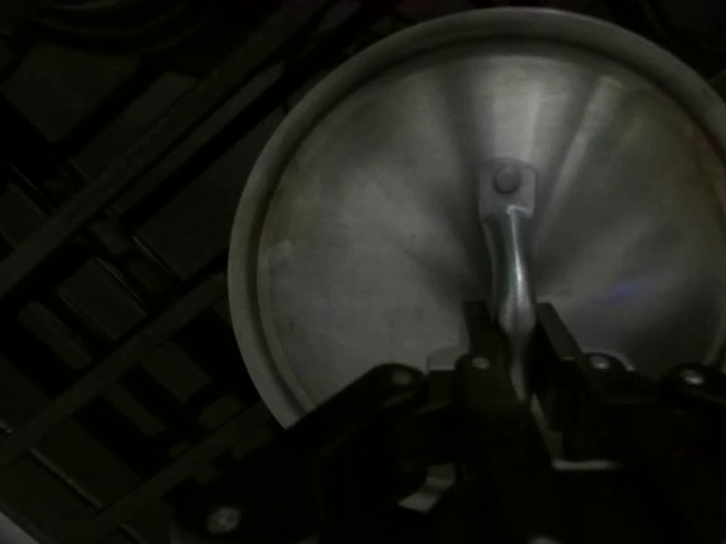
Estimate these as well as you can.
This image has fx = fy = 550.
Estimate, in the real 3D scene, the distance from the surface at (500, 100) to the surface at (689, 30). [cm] 6.6 centimetres
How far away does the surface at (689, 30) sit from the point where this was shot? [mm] 170 millimetres
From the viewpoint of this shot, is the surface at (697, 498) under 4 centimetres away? no
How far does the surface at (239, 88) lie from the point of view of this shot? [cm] 18.9 centimetres
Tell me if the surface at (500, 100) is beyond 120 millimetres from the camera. yes
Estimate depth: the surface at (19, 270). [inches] 8.5 inches
